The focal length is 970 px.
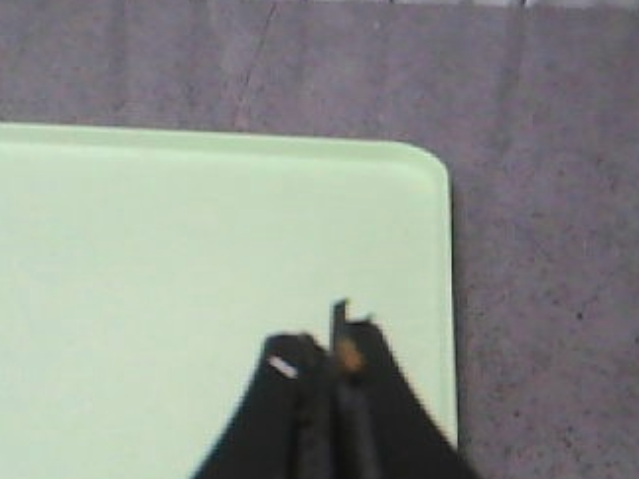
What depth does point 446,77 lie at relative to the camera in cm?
64.6

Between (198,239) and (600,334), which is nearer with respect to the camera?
(600,334)

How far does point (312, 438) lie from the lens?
9.0 cm

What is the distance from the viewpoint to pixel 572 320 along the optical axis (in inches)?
17.65

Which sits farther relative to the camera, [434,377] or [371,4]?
[371,4]

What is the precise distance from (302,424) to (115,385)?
1.079ft

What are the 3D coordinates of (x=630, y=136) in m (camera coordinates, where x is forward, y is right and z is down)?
(0.580, 0.185, -0.061)

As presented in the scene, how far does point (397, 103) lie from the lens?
615mm

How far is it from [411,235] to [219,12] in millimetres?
325

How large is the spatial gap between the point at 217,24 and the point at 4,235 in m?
0.292

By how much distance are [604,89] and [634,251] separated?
0.176m

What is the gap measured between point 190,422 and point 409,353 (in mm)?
98

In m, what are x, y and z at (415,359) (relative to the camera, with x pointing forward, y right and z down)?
(0.424, 0.041, 0.051)

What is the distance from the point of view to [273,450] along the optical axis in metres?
0.087

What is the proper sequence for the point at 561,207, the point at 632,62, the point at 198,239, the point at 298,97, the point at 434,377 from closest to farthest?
the point at 434,377 < the point at 198,239 < the point at 561,207 < the point at 298,97 < the point at 632,62

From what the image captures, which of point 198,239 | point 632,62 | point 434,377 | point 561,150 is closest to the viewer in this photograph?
point 434,377

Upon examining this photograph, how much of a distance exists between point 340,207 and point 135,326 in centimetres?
13.2

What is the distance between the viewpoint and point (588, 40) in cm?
69.2

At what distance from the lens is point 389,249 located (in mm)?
482

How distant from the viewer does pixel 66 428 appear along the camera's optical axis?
0.390m

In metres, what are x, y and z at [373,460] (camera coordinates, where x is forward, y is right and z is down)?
(0.085, 0.005, 0.019)

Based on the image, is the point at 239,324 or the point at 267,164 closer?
the point at 239,324

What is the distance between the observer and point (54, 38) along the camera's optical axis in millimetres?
699
